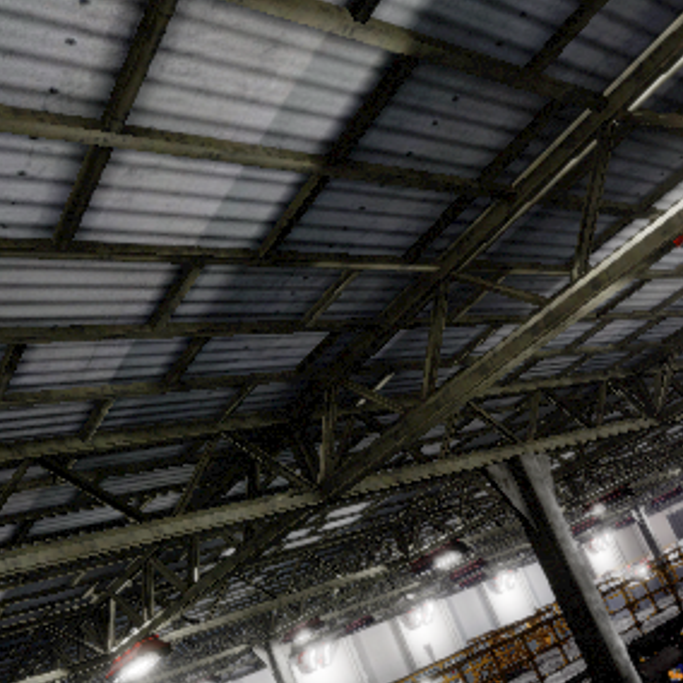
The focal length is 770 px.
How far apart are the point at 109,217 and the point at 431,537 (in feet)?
72.4

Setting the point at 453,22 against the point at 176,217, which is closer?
the point at 453,22

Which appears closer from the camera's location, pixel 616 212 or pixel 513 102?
pixel 513 102

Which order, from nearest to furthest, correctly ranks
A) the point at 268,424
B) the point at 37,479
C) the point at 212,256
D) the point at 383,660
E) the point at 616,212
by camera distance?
the point at 212,256 → the point at 616,212 → the point at 37,479 → the point at 268,424 → the point at 383,660

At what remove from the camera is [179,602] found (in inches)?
444

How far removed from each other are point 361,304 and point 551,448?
5244 millimetres

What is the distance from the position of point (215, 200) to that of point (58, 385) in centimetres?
232

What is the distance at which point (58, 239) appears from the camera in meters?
4.79

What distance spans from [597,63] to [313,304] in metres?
2.85

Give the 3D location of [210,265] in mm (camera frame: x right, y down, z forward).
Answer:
(-896, -470, 5739)

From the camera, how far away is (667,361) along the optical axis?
1416 centimetres

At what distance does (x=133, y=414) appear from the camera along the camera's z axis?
745 cm

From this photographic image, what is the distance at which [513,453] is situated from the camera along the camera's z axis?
10.6m

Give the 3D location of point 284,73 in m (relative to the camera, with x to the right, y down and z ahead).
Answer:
(-0.27, -1.34, 4.42)

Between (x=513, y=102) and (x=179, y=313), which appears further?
(x=179, y=313)

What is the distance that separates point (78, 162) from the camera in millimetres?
4430

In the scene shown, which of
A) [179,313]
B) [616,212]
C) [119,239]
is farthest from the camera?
[616,212]

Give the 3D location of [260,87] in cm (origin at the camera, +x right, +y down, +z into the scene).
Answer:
(-40, -127, 445)

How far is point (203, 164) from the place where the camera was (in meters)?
4.80

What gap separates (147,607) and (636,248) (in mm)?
9829

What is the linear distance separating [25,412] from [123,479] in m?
2.49

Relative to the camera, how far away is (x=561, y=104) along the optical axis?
5.48 metres

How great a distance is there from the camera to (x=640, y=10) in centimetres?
506
